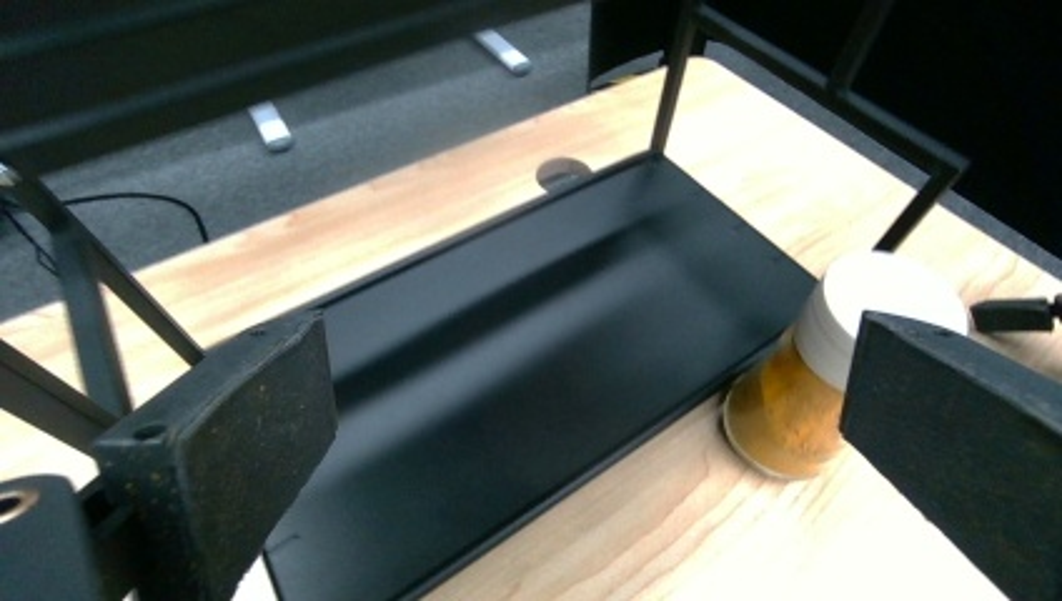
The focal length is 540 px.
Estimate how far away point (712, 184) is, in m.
0.456
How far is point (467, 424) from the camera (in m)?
0.310
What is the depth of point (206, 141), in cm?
154.1
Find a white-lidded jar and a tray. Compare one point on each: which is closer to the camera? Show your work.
White-lidded jar: at (812, 376), depth ≈ 24.1 cm
Tray: at (539, 339), depth ≈ 34.6 cm
Depths: 24.1 < 34.6
Closer to the camera: white-lidded jar
